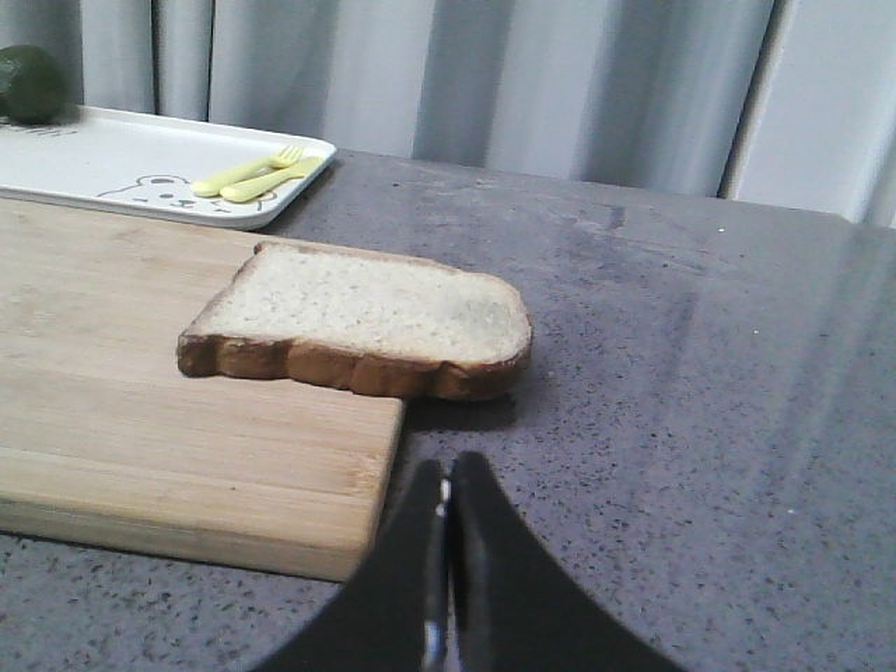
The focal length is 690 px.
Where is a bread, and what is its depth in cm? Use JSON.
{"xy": [366, 322], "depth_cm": 29.1}
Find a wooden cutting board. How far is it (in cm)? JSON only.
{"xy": [126, 454], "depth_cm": 22.1}
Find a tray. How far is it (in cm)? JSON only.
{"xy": [116, 161], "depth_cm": 56.2}
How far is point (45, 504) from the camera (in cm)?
20.0
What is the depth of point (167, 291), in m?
0.331
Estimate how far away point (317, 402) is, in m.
0.262
